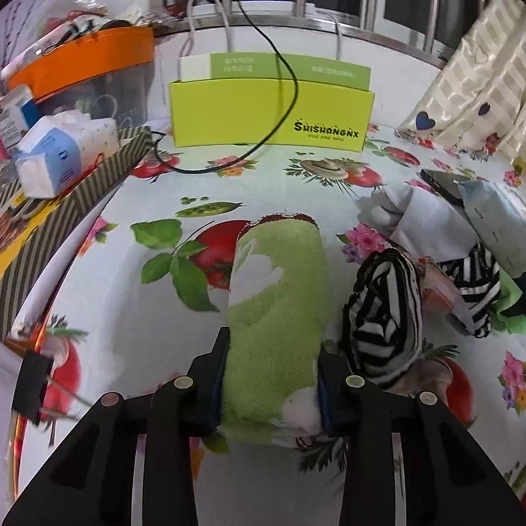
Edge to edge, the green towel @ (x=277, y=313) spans 38 mm.
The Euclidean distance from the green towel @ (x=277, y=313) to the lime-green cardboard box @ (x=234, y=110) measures 282 mm.
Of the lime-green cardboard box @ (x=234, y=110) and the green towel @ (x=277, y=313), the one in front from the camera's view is the green towel.
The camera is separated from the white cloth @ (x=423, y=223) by 153 mm.
